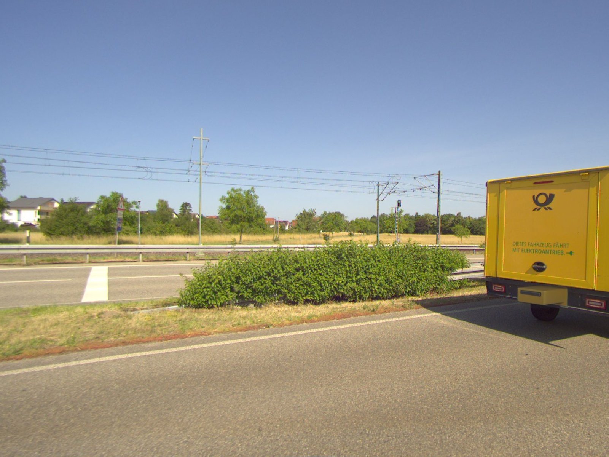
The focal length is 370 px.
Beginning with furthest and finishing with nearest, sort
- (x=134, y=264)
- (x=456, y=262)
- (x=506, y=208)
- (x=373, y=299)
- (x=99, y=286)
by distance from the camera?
(x=134, y=264) → (x=99, y=286) → (x=373, y=299) → (x=456, y=262) → (x=506, y=208)

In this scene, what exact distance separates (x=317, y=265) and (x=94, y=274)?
7713 millimetres

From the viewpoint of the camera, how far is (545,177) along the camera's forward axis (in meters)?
4.07

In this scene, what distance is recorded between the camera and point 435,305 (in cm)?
712

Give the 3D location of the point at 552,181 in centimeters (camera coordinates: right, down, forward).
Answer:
(271, -49, 400)

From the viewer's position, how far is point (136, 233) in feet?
190

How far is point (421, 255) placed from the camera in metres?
9.76

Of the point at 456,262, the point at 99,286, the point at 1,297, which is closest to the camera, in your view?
the point at 456,262

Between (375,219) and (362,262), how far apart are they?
36.1m

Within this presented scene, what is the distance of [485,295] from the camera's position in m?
4.71

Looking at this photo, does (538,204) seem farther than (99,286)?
No

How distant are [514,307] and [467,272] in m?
0.69

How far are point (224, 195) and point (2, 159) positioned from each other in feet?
71.5

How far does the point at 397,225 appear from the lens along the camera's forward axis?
174ft

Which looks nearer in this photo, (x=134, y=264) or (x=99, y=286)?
(x=99, y=286)

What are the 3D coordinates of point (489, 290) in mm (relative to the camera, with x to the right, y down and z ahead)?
(2311, 739, 4598)

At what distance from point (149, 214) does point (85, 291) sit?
194ft

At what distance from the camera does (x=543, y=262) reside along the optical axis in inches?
159

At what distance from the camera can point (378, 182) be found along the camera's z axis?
4429 centimetres

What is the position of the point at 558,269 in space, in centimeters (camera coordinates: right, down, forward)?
(272, 42, 391)

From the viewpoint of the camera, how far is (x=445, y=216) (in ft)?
17.1

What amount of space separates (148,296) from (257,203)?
37328 millimetres

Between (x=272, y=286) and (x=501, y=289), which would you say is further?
(x=272, y=286)
